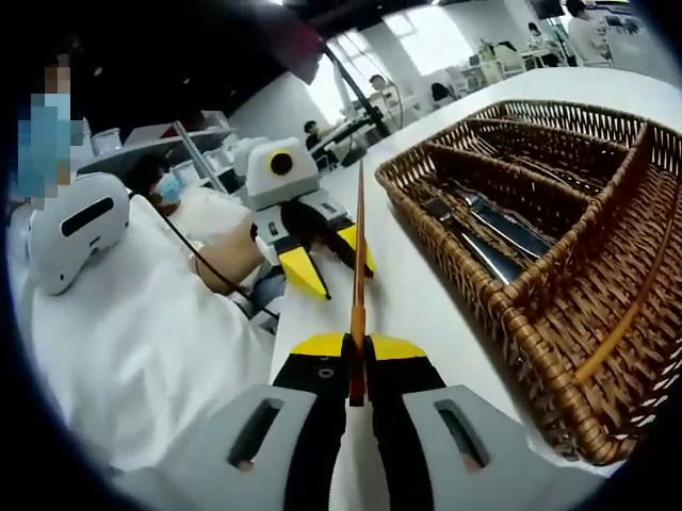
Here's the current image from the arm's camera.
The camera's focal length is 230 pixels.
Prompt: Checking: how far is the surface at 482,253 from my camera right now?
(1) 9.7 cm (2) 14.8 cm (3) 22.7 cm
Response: 2

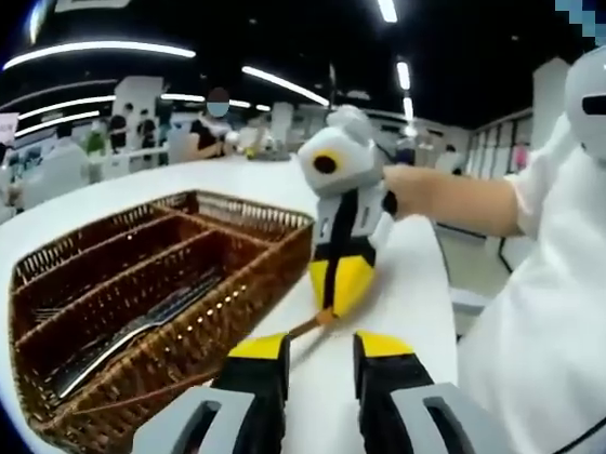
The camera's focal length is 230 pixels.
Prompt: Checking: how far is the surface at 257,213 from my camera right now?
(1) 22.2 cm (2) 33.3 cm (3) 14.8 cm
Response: 2

